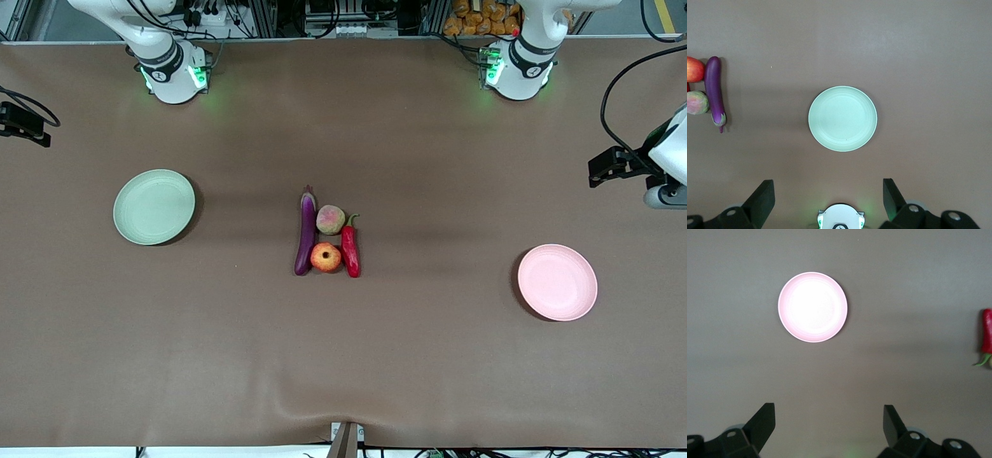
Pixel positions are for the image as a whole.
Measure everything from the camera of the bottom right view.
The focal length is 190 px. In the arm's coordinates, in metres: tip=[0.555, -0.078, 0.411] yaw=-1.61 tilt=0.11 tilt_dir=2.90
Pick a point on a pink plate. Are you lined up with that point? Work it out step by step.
Pink plate: pixel (813, 307)
Where the gripper would land: (840, 339)
Offset right in the picture ≈ -0.079 m
Offset up in the picture ≈ 0.101 m
Picture right, in the arm's axes = (cos(yaw), sin(yaw)) = (cos(-1.61), sin(-1.61)) = (-0.039, -0.999)
Picture up, in the arm's axes = (-sin(yaw), cos(yaw)) = (0.999, -0.039)
Move = offset right × picture right + offset up × picture up = -0.079 × (-0.039, -0.999) + 0.101 × (0.999, -0.039) = (0.104, 0.075) m
Target = tip + move = (0.555, -0.078) + (0.104, 0.075) = (0.659, -0.003) m
Distance to move = √(0.104² + 0.075²) = 0.128 m
Lined up (within 0.02 m)? 0.128 ≥ 0.02, so no
